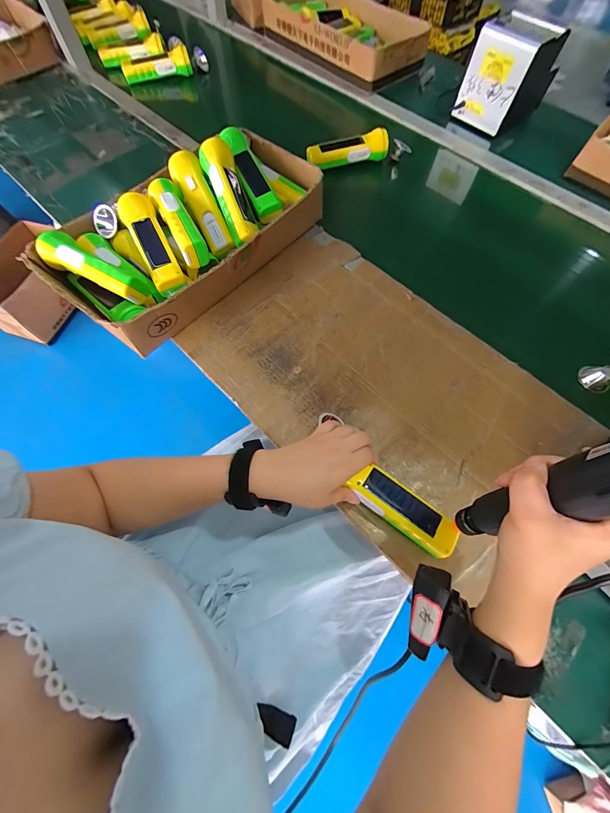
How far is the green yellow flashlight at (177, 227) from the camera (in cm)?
46.4
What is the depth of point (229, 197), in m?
0.457
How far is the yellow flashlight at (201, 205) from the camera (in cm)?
48.5
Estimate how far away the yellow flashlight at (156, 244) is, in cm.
44.6
